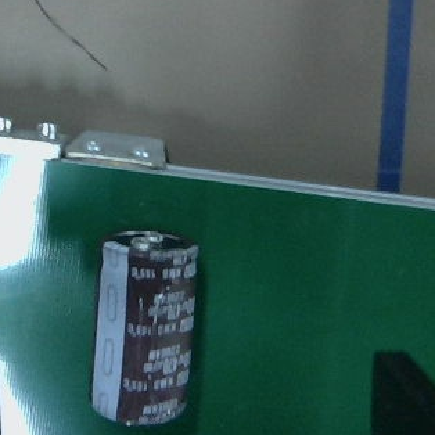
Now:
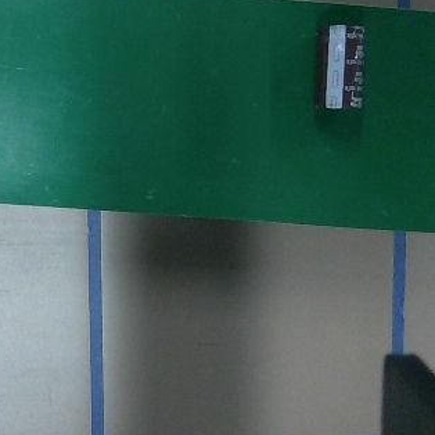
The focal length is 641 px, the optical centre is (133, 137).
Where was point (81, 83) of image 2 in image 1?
hidden
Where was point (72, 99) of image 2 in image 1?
out of view
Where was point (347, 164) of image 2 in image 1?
out of view
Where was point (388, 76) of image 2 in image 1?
out of view
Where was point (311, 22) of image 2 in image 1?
out of view
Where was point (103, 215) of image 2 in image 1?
out of view
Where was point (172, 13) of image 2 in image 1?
out of view
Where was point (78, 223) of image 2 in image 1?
out of view
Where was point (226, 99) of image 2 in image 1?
out of view
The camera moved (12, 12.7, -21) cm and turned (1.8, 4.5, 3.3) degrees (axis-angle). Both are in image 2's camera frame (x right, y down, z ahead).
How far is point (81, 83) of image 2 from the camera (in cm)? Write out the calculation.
In image 1: hidden, so can't triangulate
Depth by eye ≈ 42.4 cm
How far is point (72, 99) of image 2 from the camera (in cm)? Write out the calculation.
In image 1: out of view, so can't triangulate
Depth by eye ≈ 42.4 cm
